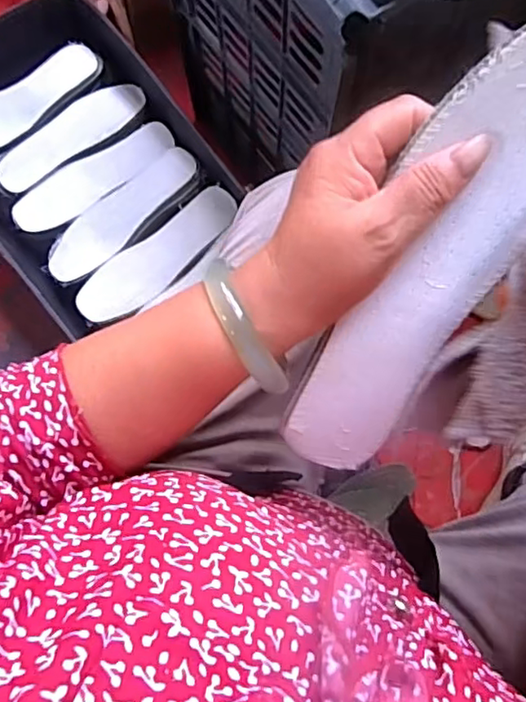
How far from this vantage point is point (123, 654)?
0.195m

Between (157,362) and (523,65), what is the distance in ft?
0.654

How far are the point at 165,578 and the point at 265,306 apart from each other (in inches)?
4.91

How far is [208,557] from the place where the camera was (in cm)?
24.5

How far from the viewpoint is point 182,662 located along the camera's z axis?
0.205 metres

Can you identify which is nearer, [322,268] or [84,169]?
[322,268]

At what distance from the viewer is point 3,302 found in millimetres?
874

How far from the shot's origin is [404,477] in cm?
82.1

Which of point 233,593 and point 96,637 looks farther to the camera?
point 233,593

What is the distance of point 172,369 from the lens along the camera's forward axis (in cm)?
27.8

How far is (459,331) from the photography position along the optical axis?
0.294 m

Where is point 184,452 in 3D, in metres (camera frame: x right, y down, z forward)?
(-0.056, 0.072, 0.416)

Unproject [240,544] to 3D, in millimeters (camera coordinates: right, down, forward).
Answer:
(-10, 85, 258)

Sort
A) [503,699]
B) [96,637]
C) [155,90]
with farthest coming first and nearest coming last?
[155,90]
[503,699]
[96,637]

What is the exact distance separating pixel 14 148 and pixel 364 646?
2.553ft

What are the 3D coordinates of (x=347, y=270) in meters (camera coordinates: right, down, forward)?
(0.037, -0.035, 0.259)

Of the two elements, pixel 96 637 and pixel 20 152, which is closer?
pixel 96 637

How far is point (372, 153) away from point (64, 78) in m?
0.689

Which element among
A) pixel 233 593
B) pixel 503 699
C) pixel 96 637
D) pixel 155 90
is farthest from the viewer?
pixel 155 90

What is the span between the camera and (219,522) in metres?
0.268

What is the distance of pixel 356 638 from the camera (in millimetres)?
253

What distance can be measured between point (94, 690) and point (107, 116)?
0.773 metres

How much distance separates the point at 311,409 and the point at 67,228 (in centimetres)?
56.6
